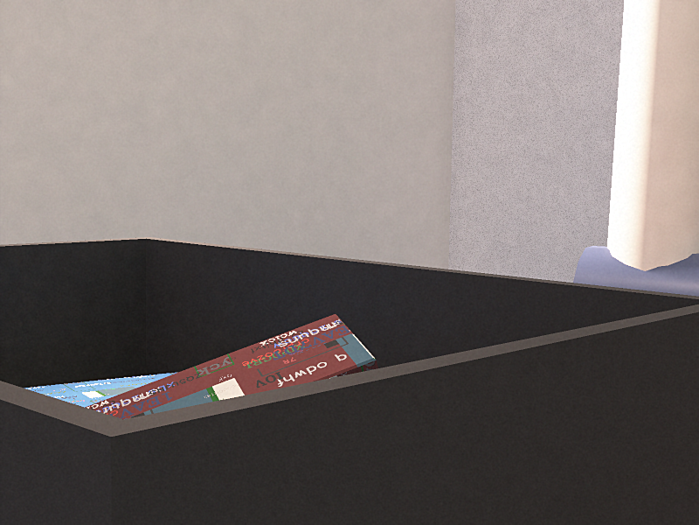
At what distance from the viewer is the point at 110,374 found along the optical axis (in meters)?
0.668

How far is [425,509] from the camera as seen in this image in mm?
278

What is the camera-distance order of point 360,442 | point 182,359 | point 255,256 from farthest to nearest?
point 182,359 > point 255,256 > point 360,442

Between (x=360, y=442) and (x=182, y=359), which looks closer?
(x=360, y=442)

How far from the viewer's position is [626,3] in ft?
2.771

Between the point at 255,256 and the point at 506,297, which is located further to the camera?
the point at 255,256

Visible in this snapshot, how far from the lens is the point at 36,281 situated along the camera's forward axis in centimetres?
62.5

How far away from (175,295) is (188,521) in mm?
451

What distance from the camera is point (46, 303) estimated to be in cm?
63.1

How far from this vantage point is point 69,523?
21.6 centimetres

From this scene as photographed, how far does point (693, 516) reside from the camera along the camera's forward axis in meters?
0.400

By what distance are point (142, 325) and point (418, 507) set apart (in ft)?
1.430

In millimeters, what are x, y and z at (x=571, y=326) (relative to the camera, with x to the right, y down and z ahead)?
(99, 28, 466)

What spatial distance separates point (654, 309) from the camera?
439 mm

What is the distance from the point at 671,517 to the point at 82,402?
0.270m

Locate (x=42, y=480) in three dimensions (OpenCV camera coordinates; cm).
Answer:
(-6.5, 4.6, 22.2)

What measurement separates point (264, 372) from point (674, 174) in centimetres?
50.9

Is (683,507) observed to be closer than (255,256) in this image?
Yes

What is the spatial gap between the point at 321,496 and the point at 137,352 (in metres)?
0.453

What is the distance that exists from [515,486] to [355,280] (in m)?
0.257

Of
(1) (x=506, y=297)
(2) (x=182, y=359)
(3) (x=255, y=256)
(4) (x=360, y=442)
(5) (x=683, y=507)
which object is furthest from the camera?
(2) (x=182, y=359)

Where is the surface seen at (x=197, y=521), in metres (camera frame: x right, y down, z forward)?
(-0.032, 0.054, 0.221)

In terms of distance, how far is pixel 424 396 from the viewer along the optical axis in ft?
0.897
